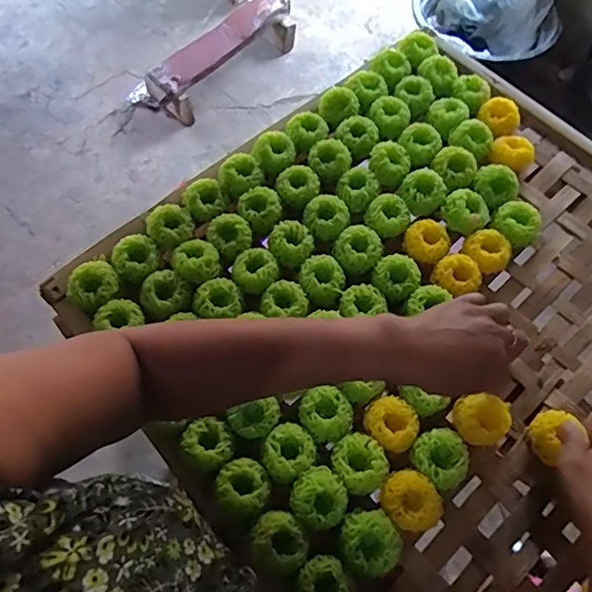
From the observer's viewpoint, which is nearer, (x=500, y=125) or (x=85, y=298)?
(x=85, y=298)

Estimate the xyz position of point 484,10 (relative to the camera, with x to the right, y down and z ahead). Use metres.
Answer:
(0.764, -1.159, 2.068)

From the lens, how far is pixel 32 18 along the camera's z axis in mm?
2208

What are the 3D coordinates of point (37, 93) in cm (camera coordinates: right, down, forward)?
(-102.1, -79.7, 200.7)

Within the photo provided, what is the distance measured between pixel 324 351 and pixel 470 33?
1923 millimetres

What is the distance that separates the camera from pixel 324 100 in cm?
63.5

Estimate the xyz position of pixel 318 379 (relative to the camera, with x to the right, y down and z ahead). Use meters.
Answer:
(0.018, 0.066, 0.404)

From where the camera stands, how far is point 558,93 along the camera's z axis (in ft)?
6.777

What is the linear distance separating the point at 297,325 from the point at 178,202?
10.34 inches

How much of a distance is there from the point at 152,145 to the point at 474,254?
62.66 inches

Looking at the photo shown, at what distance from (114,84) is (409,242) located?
1885 millimetres

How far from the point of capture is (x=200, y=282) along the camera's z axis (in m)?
0.531

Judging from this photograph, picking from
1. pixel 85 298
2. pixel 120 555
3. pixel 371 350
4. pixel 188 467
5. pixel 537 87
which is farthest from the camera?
pixel 537 87

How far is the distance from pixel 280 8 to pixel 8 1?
1254 mm

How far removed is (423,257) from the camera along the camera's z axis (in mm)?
553

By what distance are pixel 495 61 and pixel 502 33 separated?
35.0cm

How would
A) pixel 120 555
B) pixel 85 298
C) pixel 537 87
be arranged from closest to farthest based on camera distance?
1. pixel 120 555
2. pixel 85 298
3. pixel 537 87

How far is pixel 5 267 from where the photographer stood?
5.446ft

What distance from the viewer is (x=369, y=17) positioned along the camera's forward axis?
87.47 inches

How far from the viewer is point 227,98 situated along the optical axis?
78.26 inches

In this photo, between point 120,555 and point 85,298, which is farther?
point 85,298

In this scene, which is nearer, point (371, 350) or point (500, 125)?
point (371, 350)

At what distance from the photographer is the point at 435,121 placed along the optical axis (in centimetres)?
62.4
